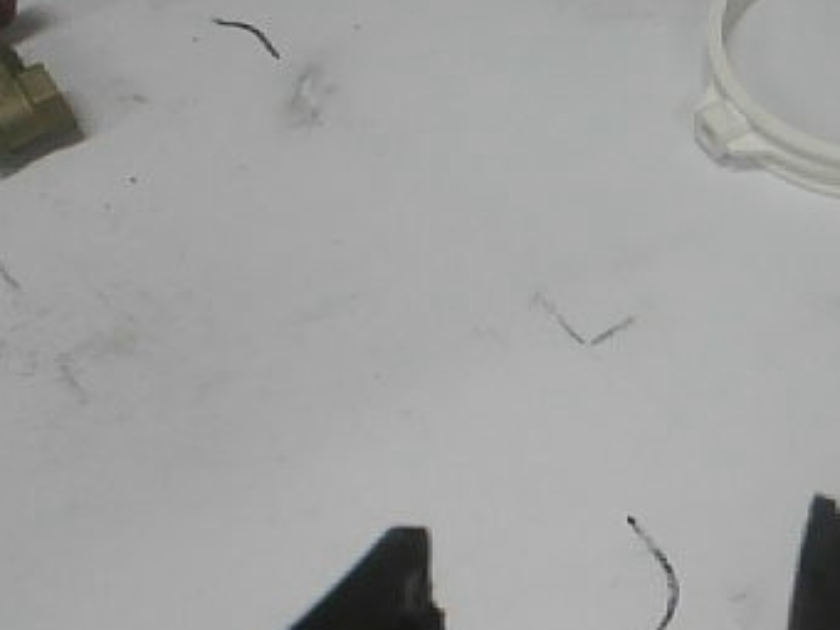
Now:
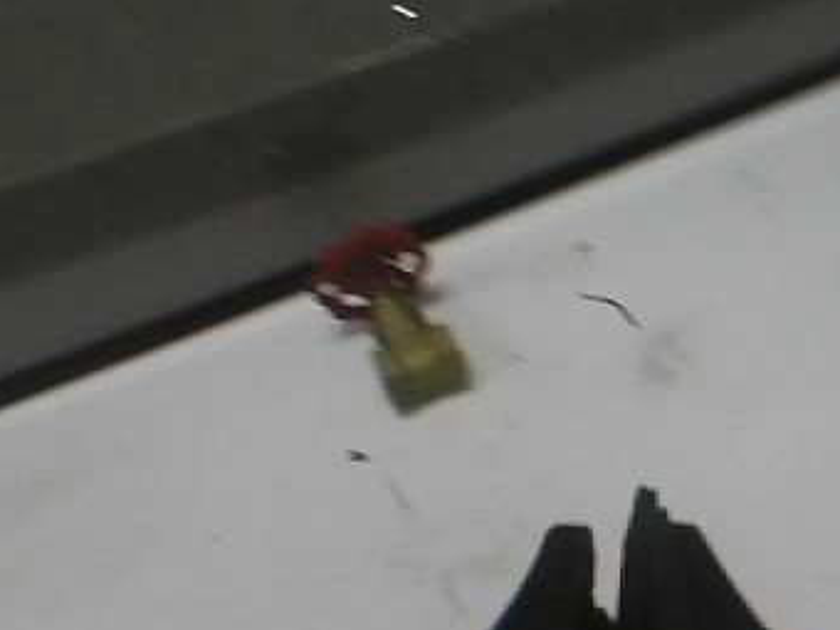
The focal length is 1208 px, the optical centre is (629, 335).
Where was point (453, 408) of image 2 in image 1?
[62, 164]
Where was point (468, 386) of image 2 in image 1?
[79, 136]
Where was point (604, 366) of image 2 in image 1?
[240, 107]
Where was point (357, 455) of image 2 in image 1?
out of view
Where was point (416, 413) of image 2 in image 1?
[17, 171]
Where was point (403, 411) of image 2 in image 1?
[1, 169]
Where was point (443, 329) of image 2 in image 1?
[41, 70]
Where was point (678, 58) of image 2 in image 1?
out of view
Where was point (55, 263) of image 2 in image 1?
out of view
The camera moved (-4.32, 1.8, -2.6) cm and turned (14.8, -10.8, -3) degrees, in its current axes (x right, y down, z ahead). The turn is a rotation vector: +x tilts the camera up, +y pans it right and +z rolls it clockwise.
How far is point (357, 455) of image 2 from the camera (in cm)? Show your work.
Match in image 1: out of view, so can't triangulate
Estimated depth ≈ 47.7 cm
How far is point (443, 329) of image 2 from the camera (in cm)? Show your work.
Match in image 1: (41, 70)
Lens distortion: small
Without the rotation = (41, 70) rotated by (-14.8, 10.8, 3) degrees = (318, 372)
Disparity in x = 318 − 443 = -125 px
Pixels from centre = 318 − 629 = -311 px
Depth = (focal length × move right − pixels from centre × move ahead) / disparity = (1208 × (-4.32) − (-311) × (-2.6)) / (-125) = (-5218.56 − 808.6) / (-125) = -6027.16 / (-125) = 48.2 cm
